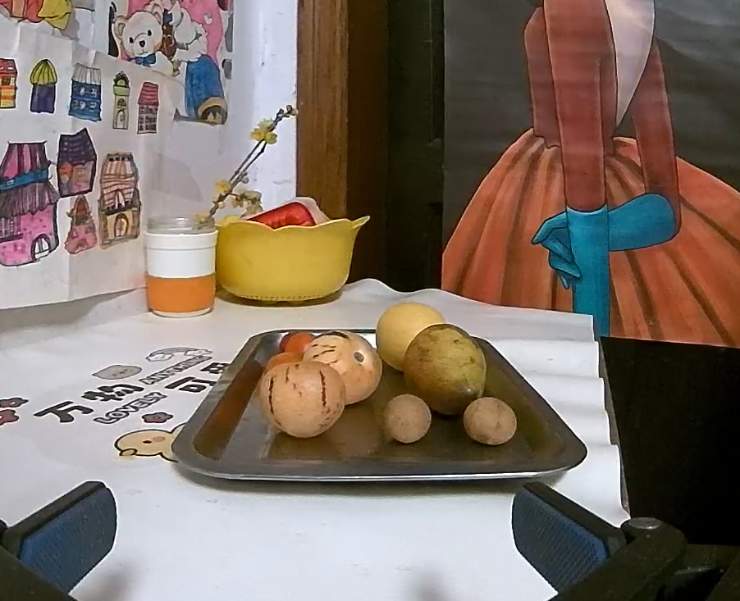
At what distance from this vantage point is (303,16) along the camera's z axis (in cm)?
85.2

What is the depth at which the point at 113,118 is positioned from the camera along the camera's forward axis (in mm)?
593

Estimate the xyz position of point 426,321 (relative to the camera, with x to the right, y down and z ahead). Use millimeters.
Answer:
(42, 16, 461)

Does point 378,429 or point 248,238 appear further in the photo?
point 248,238

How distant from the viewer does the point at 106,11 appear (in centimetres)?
56.4

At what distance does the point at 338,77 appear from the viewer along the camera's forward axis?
0.857 m

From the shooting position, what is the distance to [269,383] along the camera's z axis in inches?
12.93

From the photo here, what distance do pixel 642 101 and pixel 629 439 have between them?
0.600 m

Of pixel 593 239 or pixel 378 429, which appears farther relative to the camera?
pixel 593 239

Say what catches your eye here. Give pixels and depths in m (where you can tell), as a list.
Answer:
- yellow round fruit (410, 329)
- metal tray (554, 460): 0.277 m
- yellow bowl (287, 259): 0.702 m
- poster (619, 62): 0.942 m
- cloth (20, 423): 0.326 m
- green-brown pear (445, 370): 0.367 m

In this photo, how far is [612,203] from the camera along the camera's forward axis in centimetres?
98.6

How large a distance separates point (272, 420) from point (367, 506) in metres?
0.092

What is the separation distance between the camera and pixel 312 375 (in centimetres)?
32.6

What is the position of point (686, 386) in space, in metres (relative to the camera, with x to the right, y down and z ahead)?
(0.574, 0.145, 0.997)

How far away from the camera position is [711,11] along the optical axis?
880 mm

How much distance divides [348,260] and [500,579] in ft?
1.938

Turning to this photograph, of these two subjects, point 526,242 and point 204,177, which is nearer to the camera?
point 204,177

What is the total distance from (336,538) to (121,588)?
8.8 cm
